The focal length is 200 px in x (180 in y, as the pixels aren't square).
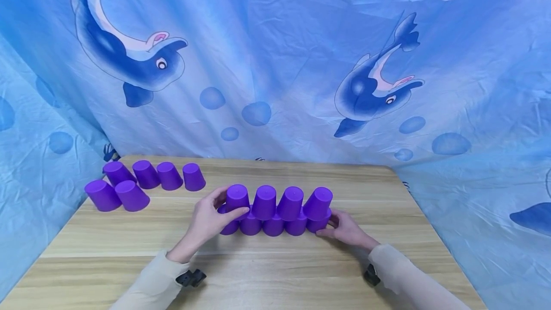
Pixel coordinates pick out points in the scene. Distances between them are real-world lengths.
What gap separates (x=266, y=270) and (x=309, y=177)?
0.36 meters

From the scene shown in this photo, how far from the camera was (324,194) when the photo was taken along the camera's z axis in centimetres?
45.0

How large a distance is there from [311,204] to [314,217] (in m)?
0.04

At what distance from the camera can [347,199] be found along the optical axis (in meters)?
0.66

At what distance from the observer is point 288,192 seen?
44.6 cm

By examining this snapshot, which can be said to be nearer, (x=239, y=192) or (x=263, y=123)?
(x=239, y=192)

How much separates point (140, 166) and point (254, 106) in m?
0.36

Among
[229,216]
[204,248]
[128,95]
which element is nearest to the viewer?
[229,216]

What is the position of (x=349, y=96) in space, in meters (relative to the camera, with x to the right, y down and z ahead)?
(0.189, -0.178, 0.547)

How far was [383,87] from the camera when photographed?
0.53 metres

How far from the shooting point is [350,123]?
2.009 feet

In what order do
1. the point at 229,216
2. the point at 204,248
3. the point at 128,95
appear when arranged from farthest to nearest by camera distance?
1. the point at 128,95
2. the point at 204,248
3. the point at 229,216

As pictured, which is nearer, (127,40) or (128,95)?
(127,40)

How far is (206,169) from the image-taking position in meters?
0.69

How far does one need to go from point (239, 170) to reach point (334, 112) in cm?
38.3

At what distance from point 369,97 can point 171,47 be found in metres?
0.51

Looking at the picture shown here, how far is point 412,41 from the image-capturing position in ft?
1.47

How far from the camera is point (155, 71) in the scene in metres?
0.48

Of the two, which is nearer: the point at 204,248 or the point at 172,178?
the point at 204,248

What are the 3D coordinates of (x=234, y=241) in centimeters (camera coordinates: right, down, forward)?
(-11.5, 24.6, 51.1)

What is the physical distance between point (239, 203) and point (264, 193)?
5.9cm

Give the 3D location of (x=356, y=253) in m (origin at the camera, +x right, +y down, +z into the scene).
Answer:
(0.195, 0.283, 0.513)

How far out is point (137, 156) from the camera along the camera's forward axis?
0.69m
